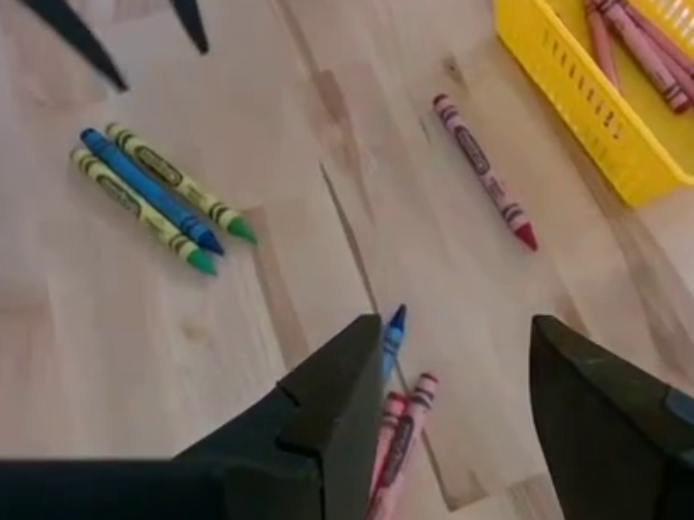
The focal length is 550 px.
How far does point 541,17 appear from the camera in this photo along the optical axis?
23.9 cm

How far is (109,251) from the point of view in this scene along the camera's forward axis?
0.863 feet

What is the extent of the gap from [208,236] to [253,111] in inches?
2.81

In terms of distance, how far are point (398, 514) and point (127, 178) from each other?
0.190 meters

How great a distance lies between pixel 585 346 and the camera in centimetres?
8.6

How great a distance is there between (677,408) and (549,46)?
224 millimetres

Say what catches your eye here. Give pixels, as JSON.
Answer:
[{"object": "blue crayon", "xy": [391, 340]}]

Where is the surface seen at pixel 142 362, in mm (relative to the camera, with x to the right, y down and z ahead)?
(-85, 43, 245)

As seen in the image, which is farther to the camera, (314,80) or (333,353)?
(314,80)

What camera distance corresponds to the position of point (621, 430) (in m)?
0.067

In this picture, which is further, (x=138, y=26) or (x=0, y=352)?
(x=138, y=26)

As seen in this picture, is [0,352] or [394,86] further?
[394,86]

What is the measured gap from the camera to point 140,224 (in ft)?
0.875

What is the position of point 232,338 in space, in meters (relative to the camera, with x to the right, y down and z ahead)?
(-0.048, 0.034, 0.247)

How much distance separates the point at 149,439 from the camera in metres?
0.234

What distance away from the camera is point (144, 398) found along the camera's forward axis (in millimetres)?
240

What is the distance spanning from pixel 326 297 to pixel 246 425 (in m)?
0.185

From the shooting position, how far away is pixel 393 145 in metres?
0.276
